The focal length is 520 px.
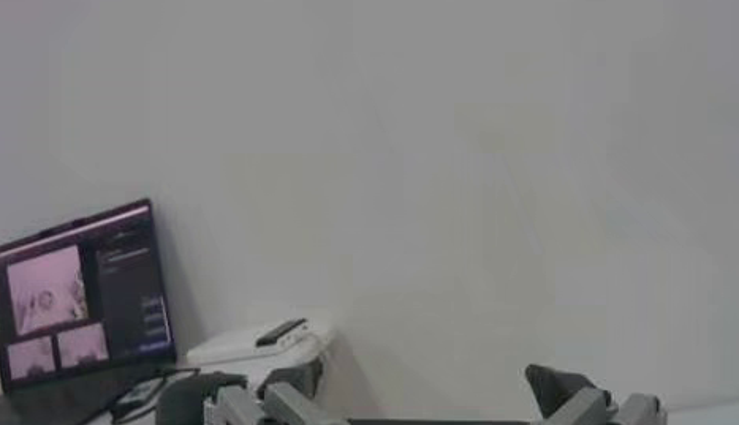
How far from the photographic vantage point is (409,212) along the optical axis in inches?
27.85

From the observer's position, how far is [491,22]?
0.652 m

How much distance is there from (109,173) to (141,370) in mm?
318

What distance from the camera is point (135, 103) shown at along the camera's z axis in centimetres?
83.5

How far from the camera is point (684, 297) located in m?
0.602

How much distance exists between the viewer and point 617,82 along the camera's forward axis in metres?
0.609

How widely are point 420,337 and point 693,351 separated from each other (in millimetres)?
348

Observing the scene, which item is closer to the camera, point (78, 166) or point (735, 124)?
point (735, 124)

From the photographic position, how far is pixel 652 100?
0.598m

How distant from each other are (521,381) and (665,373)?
17.9cm

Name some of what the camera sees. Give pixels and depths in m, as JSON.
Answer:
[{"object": "laptop", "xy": [72, 293], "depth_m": 0.873}]

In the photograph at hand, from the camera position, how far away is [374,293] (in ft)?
2.408

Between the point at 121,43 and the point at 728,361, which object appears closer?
the point at 728,361

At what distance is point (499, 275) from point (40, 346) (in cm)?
76.3

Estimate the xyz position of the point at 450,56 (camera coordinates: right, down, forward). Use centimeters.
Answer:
(10.4, -19.9, 67.2)

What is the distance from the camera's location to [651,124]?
601 millimetres

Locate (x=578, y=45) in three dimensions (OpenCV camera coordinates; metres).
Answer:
(0.252, -0.201, 0.620)

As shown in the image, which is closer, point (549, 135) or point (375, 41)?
point (549, 135)
